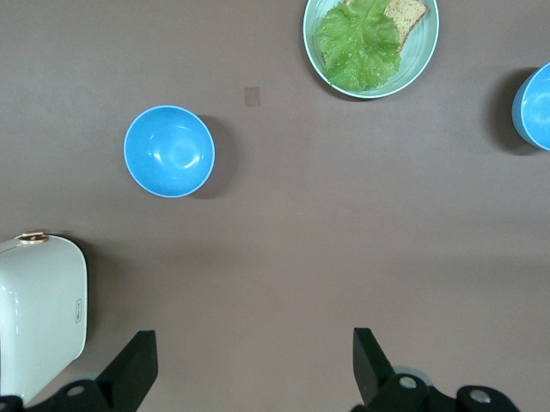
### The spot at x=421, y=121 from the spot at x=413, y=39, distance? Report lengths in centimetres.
About 11.9 centimetres, straight-line.

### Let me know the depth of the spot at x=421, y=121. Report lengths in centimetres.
The camera is 51.7 centimetres from the spot at x=421, y=121.

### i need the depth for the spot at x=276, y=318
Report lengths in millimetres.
Approximately 581 millimetres.

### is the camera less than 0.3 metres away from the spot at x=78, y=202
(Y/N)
N

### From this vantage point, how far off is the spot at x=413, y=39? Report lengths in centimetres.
Around 47.3 centimetres.

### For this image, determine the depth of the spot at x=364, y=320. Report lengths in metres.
Somewhere near 0.579 metres.

